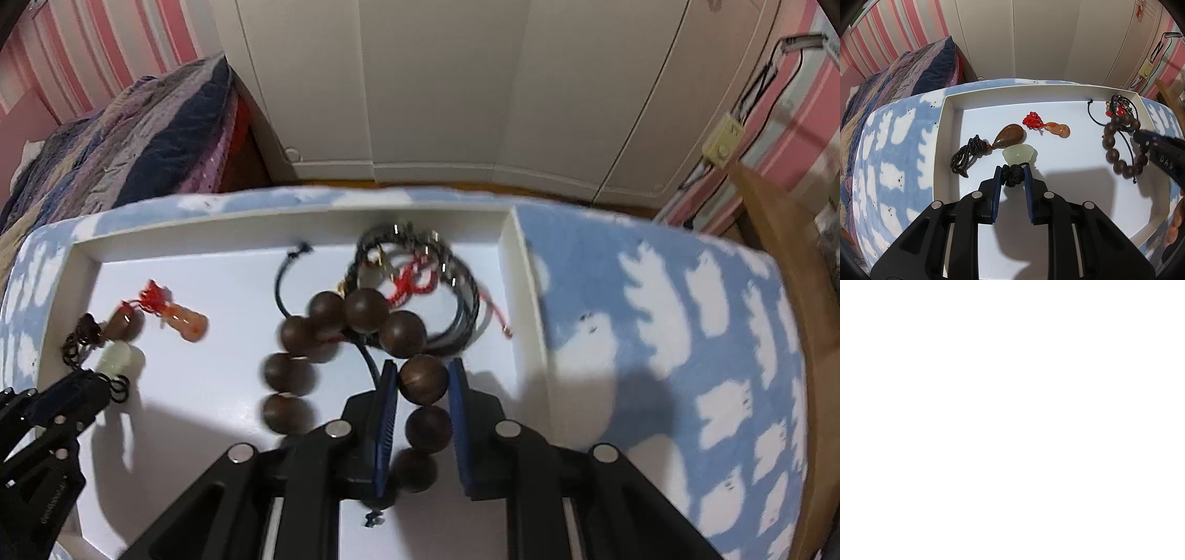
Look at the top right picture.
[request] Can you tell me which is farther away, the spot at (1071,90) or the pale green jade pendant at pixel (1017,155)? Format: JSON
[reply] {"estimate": "spot at (1071,90)"}
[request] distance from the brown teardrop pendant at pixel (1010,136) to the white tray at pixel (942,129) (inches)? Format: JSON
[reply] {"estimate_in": 3.1}
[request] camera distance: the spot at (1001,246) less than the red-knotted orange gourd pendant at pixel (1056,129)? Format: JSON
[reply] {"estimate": true}
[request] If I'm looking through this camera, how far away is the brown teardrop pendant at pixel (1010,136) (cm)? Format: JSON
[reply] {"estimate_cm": 15.1}
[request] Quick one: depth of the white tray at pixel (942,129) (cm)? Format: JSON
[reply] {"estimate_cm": 14.0}
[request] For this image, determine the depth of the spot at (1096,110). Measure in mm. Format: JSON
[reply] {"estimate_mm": 178}
